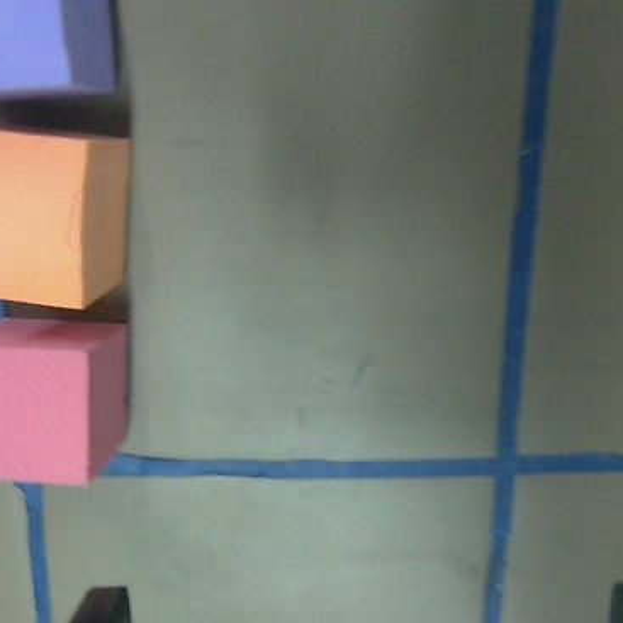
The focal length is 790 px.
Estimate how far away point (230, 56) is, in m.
0.328
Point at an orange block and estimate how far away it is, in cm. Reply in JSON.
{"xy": [29, 204], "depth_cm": 29.9}
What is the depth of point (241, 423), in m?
0.384
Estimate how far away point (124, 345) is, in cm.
36.7
